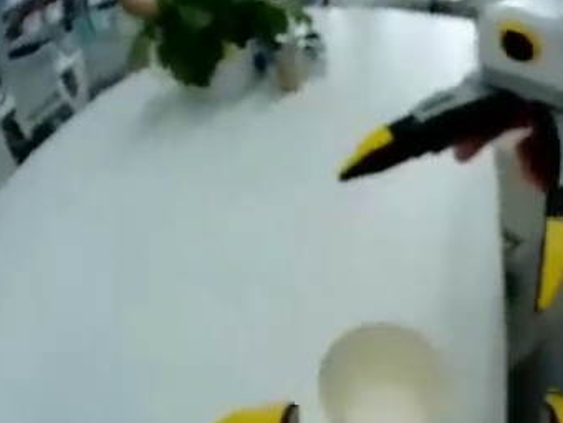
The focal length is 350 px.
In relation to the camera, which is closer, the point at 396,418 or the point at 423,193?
the point at 396,418

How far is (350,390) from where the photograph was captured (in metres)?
0.166

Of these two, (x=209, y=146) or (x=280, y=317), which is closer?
(x=280, y=317)

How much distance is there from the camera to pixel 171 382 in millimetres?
298

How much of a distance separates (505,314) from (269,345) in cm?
23.5

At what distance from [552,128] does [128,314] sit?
1.423ft

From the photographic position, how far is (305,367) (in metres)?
0.286

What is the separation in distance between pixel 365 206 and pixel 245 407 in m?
0.273

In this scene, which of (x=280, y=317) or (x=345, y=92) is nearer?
(x=280, y=317)

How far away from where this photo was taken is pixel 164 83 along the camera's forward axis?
992mm

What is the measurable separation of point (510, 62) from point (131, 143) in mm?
705

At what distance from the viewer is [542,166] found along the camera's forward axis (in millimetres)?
200

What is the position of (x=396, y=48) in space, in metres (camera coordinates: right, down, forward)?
(0.314, -0.513, 0.976)

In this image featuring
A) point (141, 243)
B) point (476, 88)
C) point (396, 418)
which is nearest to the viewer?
point (396, 418)

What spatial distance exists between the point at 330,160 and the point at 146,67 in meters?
1.055

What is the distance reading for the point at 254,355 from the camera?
0.304 meters

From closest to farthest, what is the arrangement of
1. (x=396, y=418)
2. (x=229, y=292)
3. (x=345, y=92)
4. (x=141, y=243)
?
1. (x=396, y=418)
2. (x=229, y=292)
3. (x=141, y=243)
4. (x=345, y=92)

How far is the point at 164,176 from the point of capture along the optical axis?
56.6cm

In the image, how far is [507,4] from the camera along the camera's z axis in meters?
0.151

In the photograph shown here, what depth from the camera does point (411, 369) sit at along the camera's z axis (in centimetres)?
16.7

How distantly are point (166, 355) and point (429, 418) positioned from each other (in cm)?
26.4

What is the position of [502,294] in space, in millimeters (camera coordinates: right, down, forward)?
(218, 82, 295)

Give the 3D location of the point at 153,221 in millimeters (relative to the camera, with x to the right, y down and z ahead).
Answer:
(-187, 9, 482)
